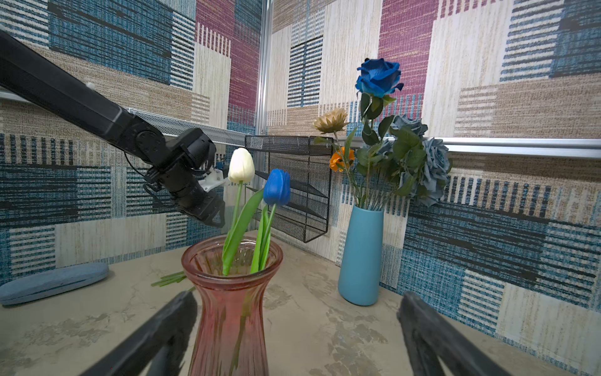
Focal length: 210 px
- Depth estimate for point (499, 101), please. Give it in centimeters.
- 45.6 cm, roughly.
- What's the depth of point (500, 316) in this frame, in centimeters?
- I'd estimate 46.7 cm.
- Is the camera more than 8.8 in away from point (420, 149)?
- Yes
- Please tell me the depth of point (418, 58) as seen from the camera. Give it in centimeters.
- Its depth is about 54.7 cm.
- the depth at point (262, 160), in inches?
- 36.6 in from the camera.
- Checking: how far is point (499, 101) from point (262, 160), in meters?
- Just about 0.760 m.
